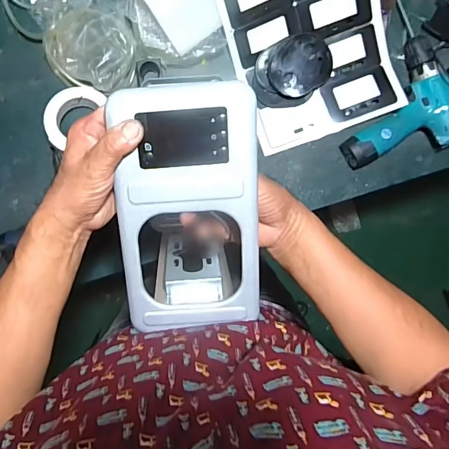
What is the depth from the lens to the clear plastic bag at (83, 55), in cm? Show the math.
Edges: (44, 50), (136, 50)
True size parallel to the image plane ≈ 15.6 cm
Apparent size = 136 - 44 = 92 px
Focal length ≈ 420 px
Depth = focal length * true size / apparent size = 420 * 15.6 / 92 = 71.2 cm
